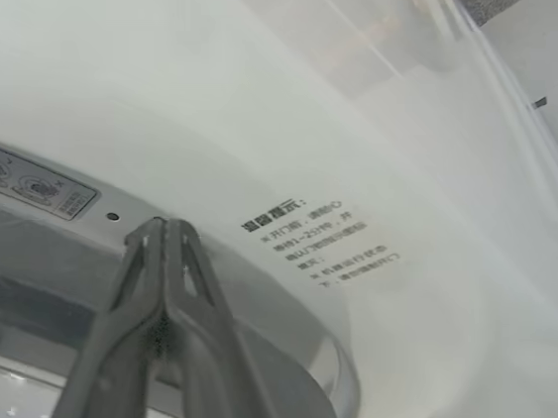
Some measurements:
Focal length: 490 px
1. Let me know the depth of the spot at 228,174.
(a) 285 millimeters (b) 153 millimeters (c) 529 millimeters
b
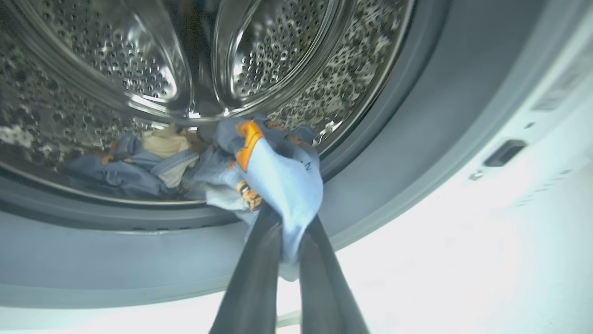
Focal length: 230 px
2. Let me know the depth of the spot at 88,228.
(a) 594 millimeters (b) 413 millimeters (c) 287 millimeters (d) 200 millimeters
d
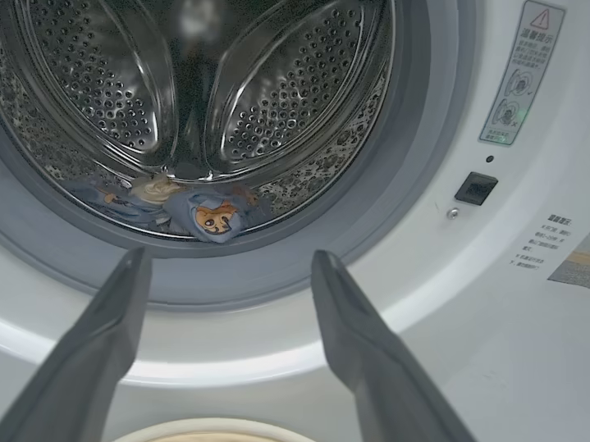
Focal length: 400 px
3. Let me know the depth of the steel drum near 180,79.
(a) 554 millimeters (b) 278 millimeters
a
